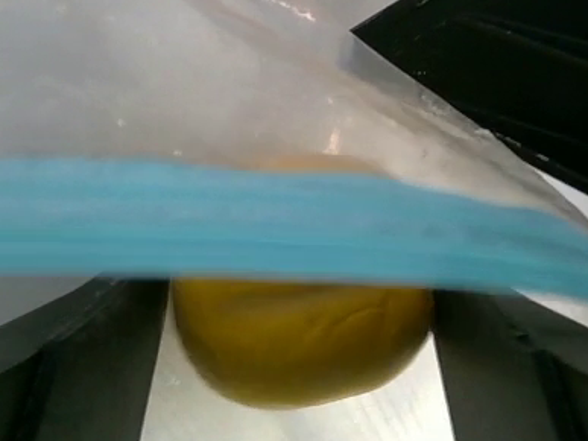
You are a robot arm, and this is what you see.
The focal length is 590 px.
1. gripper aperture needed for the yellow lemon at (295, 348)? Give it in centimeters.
2.5 cm
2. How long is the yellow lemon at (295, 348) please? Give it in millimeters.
Roughly 49 mm.
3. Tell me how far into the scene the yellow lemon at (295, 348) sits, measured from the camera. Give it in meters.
Looks like 0.112 m.
